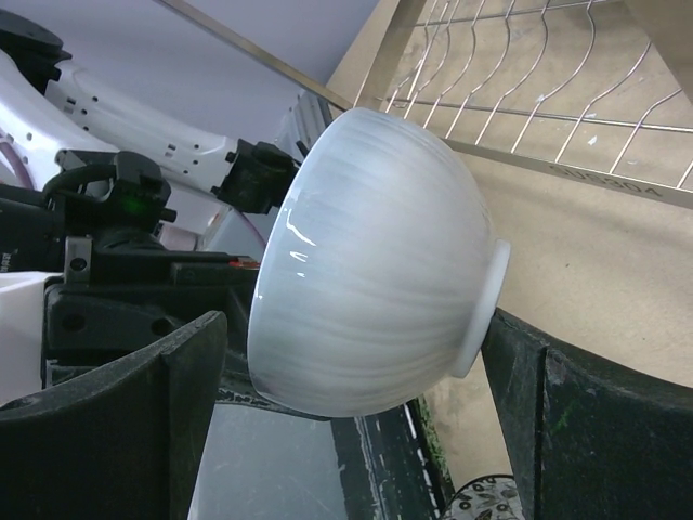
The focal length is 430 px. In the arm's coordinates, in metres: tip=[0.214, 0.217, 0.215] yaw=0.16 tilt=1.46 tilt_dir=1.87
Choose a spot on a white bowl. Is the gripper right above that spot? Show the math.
White bowl: pixel (386, 260)
Spot straight below the gripper: (618, 385)
Gap right in the image ≈ 0.034 m, ignoring height (the point only appears left of the landing spot because of the viewpoint)
Gap up in the image ≈ 0.000 m
Image right, in the arm's axes = (cos(yaw), sin(yaw)) = (cos(0.16), sin(0.16)) = (0.987, 0.159)
Image up, in the arm's axes = (-sin(yaw), cos(yaw)) = (-0.159, 0.987)
Move = gap right × image right + gap up × image up = 0.034 × (0.987, 0.159) + 0.000 × (-0.159, 0.987) = (0.034, 0.005) m
Goal = tip + move = (0.214, 0.217) + (0.034, 0.005) = (0.248, 0.222) m
Distance to move = √(0.034² + 0.005²) = 0.034 m
Lined up (within 0.02 m)? 0.034 ≥ 0.02, so no
